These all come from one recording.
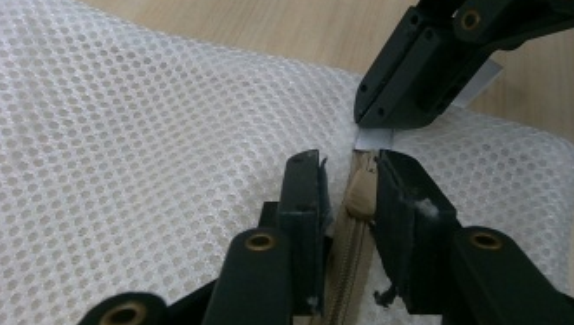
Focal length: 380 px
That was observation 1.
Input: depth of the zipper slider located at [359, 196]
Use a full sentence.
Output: The distance between the lens and the zipper slider located at [359, 196] is 11.4 cm.
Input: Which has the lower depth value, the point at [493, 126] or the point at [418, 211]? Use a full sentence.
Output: Of the two, the point at [493, 126] and the point at [418, 211], the one nearest the camera is the point at [418, 211].
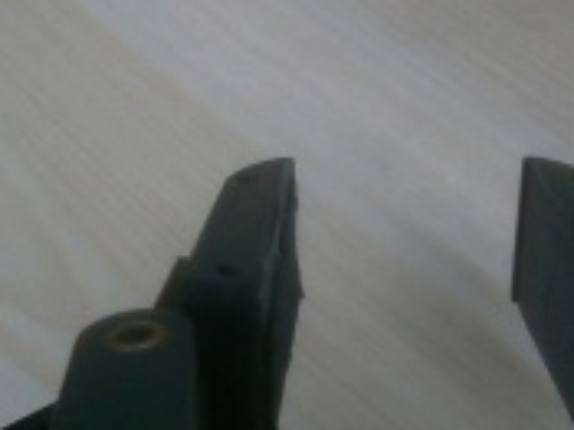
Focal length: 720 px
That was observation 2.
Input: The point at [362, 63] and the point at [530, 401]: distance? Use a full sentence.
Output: In the real scene, the point at [362, 63] and the point at [530, 401] are separated by 8.6 cm, point to point.
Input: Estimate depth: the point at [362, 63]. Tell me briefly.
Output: The depth of the point at [362, 63] is 17.2 cm.
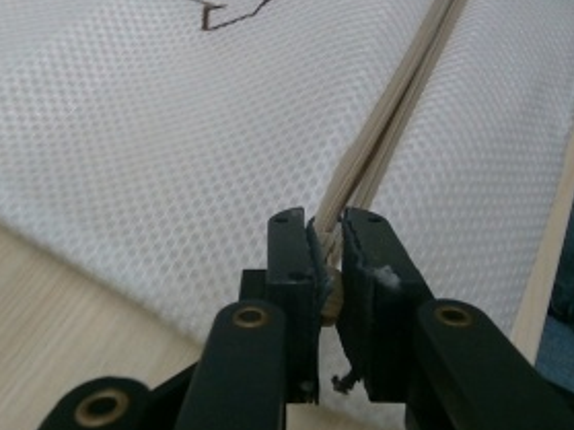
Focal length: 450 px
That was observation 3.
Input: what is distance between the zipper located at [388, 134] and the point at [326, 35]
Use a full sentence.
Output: The estimated distance from the point at [326, 35] to the zipper located at [388, 134] is 6.0 cm.
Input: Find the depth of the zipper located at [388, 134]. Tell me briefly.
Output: The depth of the zipper located at [388, 134] is 18.6 cm.
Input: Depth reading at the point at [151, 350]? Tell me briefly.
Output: The depth of the point at [151, 350] is 13.8 cm.
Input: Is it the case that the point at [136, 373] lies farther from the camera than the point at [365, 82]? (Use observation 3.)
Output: nope
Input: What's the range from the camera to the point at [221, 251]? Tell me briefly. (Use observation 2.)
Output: The depth of the point at [221, 251] is 8.2 cm.
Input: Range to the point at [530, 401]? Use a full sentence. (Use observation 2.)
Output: Relative to the camera, the point at [530, 401] sits at a depth of 14.5 cm.
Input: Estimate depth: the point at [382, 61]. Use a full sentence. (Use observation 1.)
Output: Relative to the camera, the point at [382, 61] sits at a depth of 11.3 cm.
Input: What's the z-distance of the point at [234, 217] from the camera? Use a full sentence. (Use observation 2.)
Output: The distance from the camera to the point at [234, 217] is 8.9 cm.
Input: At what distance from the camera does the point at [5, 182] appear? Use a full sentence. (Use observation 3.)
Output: From where the picture was taken, the point at [5, 182] is about 15.7 cm away.
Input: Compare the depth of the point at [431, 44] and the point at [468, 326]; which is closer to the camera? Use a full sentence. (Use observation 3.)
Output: Of the point at [468, 326] and the point at [431, 44], the one nearer the lens is the point at [468, 326].
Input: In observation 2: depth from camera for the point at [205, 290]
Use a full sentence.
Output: The distance from the camera to the point at [205, 290] is 7.6 cm.
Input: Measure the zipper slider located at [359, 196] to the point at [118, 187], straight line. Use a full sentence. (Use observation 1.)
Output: The estimated distance from the point at [118, 187] to the zipper slider located at [359, 196] is 7.4 cm.
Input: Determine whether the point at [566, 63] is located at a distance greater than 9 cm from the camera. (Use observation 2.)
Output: yep
